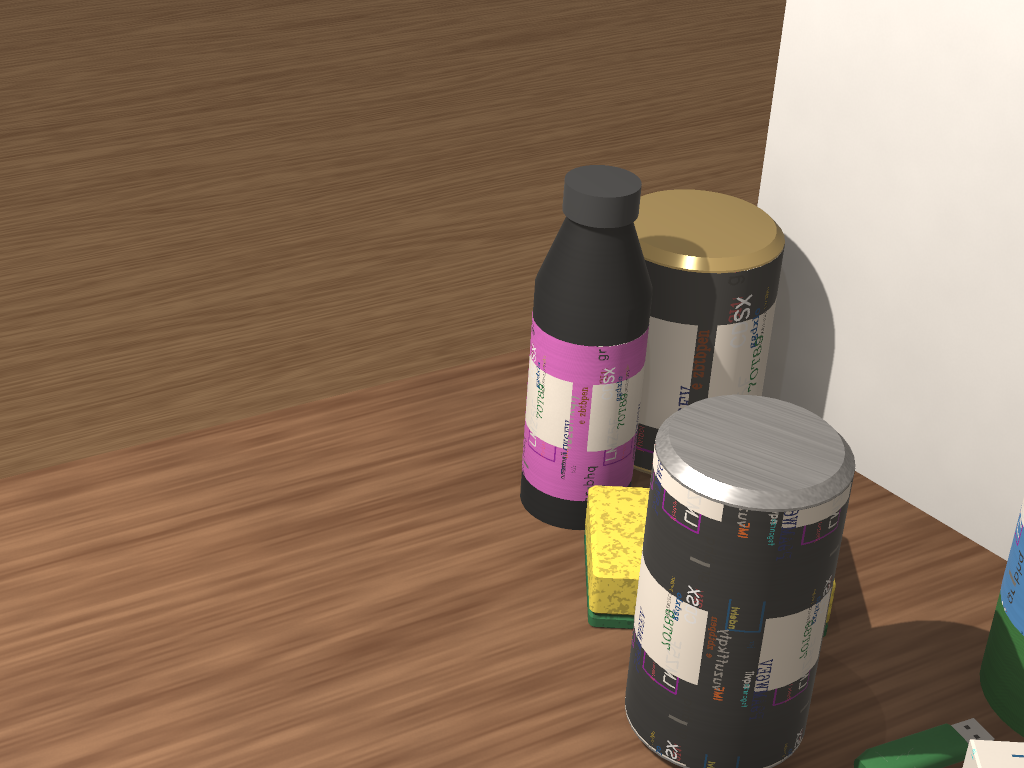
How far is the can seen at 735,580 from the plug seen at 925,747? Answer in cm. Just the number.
11
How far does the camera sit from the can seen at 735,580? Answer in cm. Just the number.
56
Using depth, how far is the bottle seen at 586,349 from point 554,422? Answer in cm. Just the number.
4
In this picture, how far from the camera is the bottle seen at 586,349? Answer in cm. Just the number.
68
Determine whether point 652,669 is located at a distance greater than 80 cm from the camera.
no
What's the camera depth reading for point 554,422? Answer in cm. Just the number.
70
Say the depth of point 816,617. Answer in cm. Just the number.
58
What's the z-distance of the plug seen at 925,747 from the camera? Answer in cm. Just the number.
61
